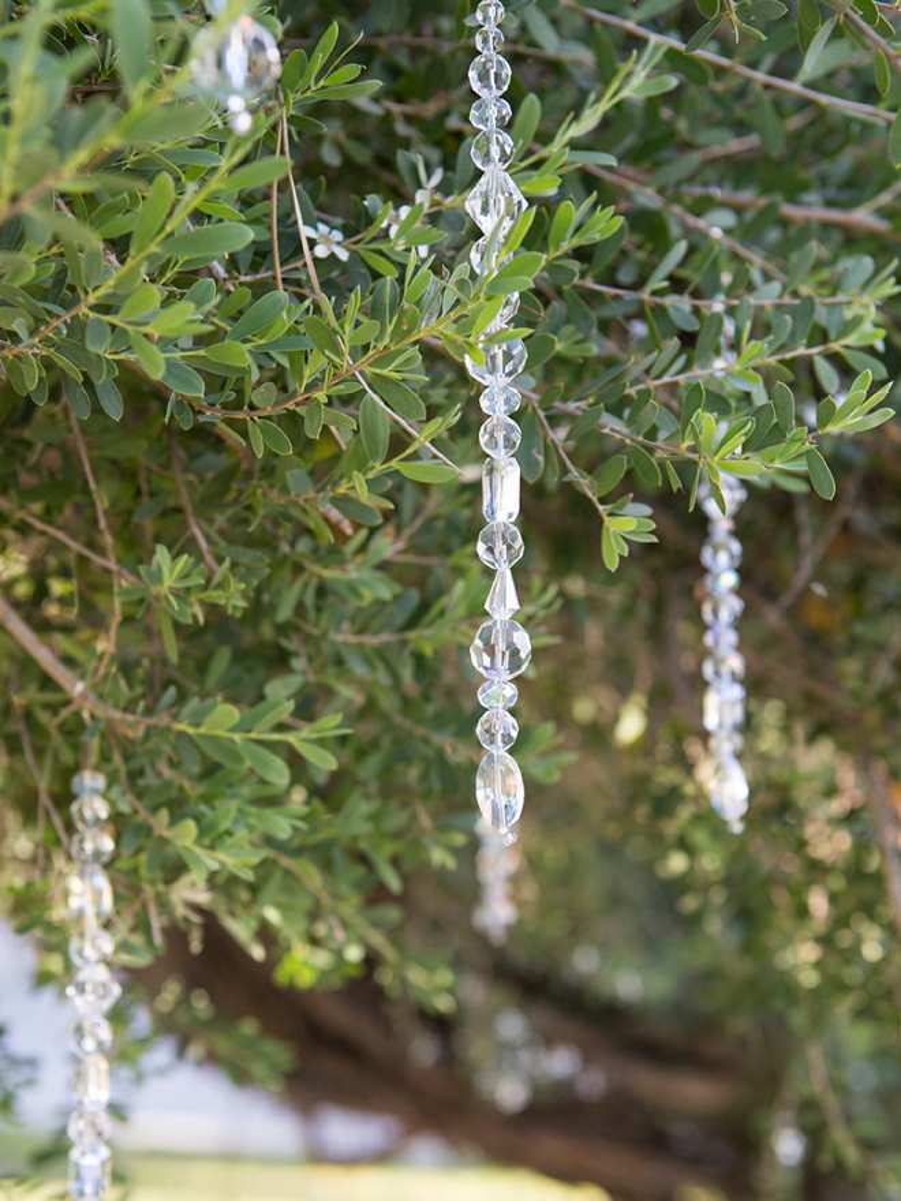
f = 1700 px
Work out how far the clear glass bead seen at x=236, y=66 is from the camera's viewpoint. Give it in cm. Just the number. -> 36.6
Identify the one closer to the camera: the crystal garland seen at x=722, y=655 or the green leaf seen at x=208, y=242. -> green leaf
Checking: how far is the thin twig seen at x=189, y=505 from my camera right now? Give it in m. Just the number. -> 0.566
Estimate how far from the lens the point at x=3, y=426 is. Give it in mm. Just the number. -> 612
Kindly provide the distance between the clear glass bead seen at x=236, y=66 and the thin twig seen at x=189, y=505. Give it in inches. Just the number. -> 8.7
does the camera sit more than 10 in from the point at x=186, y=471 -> Yep.
